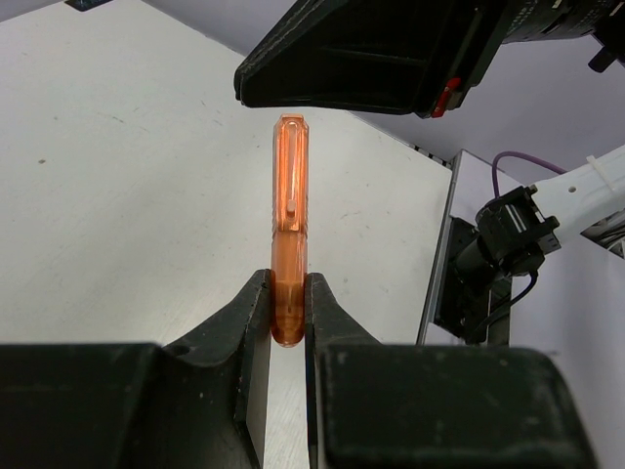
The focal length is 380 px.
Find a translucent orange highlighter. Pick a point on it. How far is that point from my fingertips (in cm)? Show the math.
Where the fingertips would meet: at (291, 281), depth ≈ 14.9 cm
Translucent orange highlighter: at (289, 254), depth ≈ 13.4 cm
Forward = object depth − fingertip depth = 13.4 − 14.9 = -1.5 cm
Right of the fingertips ≈ 0.0 cm
Down from the fingertips ≈ -1.1 cm
Distance = √(forward² + right² + down²) = √((-1.5)² + 0.0² + (-1.1)²) = 1.9 cm
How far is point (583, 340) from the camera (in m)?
0.556
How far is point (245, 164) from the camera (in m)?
0.531
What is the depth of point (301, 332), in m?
0.130
